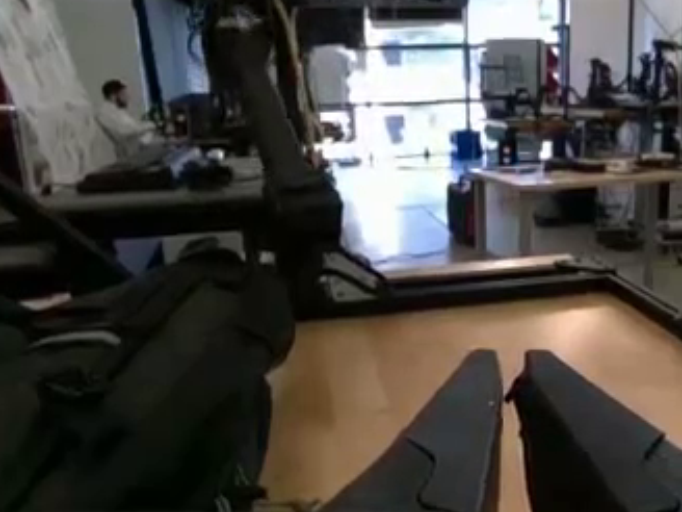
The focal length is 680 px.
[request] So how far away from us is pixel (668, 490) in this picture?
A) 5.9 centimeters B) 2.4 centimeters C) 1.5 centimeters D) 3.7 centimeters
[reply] A
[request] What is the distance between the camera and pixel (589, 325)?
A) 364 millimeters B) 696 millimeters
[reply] B
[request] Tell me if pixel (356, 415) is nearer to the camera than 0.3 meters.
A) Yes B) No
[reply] B
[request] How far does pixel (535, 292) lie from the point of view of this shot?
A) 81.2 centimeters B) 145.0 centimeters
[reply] A
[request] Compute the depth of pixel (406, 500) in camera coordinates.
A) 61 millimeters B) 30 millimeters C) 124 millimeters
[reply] A
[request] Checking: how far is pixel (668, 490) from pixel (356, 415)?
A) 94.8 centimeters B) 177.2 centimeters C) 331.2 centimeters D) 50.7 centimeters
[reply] D
